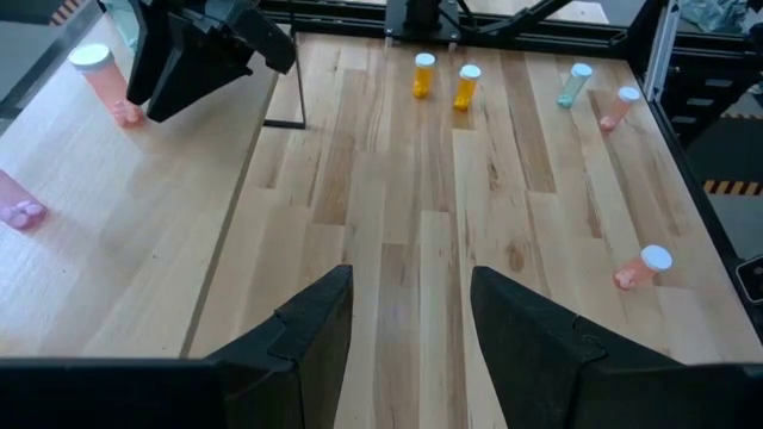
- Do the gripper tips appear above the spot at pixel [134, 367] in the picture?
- Yes.
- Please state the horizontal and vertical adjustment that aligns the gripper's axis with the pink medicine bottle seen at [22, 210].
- Left: 0.261 m; down: 0.030 m.
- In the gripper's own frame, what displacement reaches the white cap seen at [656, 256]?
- Right: 0.263 m; down: 0.113 m; forward: 0.253 m.
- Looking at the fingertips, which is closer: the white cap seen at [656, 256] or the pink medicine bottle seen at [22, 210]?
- The pink medicine bottle.
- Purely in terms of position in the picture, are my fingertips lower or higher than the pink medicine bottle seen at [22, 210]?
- Lower.
